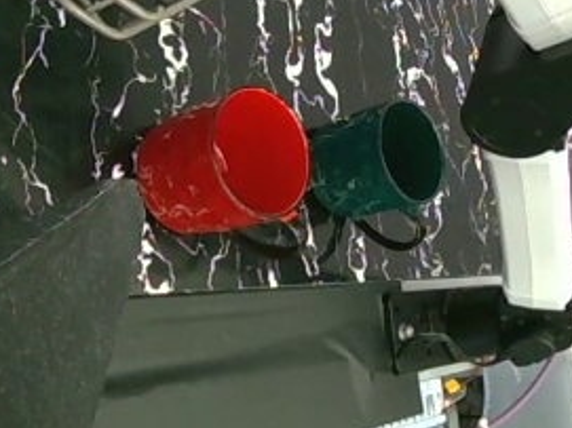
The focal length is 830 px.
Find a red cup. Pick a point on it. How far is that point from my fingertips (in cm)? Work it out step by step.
Where the fingertips would meet: pixel (374, 209), depth ≈ 14.9 cm
Red cup: pixel (201, 188), depth ≈ 51.6 cm
Forward = object depth - fingertip depth = 51.6 - 14.9 = 36.7 cm
Right of the fingertips ≈ -11.3 cm
Down from the fingertips ≈ 3.5 cm
Distance = sqrt(forward^2 + right^2 + down^2) = sqrt(36.7^2 + (-11.3)^2 + 3.5^2) = 38.6 cm
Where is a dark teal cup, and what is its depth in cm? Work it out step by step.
Pixel: (374, 159)
Edge pixels: (372, 108), (380, 213)
Size in the image = sqrt((380 - 372)^2 + (213 - 108)^2) = 105 px
Actual size ≈ 8.5 cm
Distance = focal length * actual size / size in the image = 830 * 8.5 / 105 = 67.2 cm
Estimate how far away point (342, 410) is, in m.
0.65
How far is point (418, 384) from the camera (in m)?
0.73
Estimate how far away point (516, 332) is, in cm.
69.9
